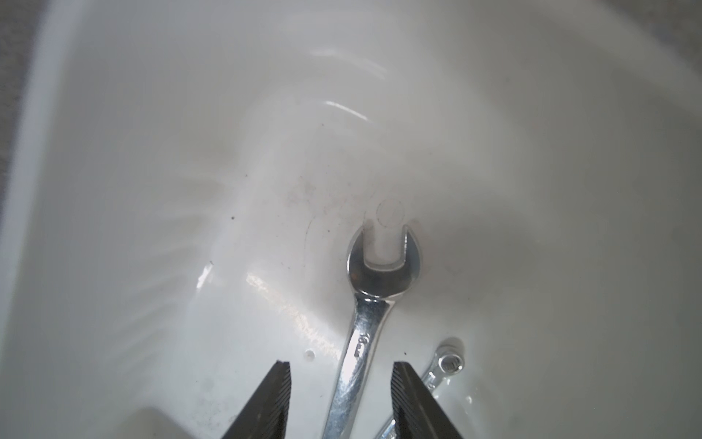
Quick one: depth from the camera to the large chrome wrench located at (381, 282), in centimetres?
12.2cm

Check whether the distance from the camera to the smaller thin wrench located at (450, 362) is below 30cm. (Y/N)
Y

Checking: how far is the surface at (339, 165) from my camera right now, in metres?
0.109m

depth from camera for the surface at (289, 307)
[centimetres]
12.8cm

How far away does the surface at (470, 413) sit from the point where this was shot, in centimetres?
13.4cm

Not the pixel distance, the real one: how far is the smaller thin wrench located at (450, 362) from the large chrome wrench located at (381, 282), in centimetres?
5.5cm

